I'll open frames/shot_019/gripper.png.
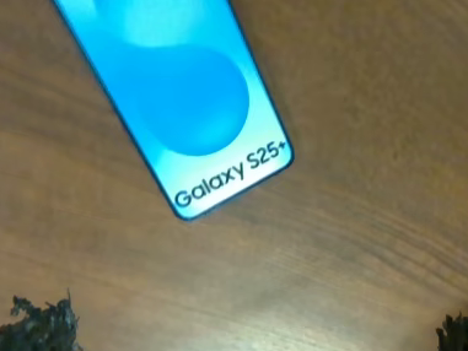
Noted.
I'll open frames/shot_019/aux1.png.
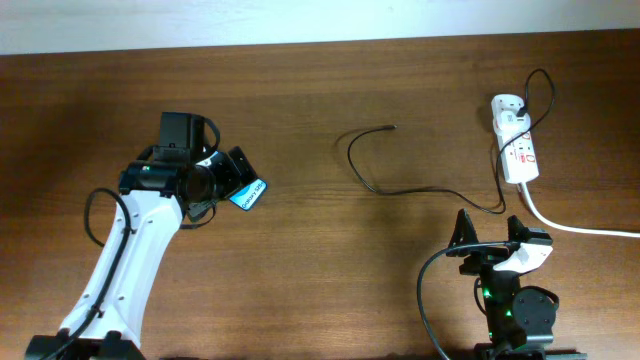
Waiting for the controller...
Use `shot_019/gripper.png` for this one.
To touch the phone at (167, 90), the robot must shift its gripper 1.9 inches left, 1.2 inches up and 5.1 inches forward.
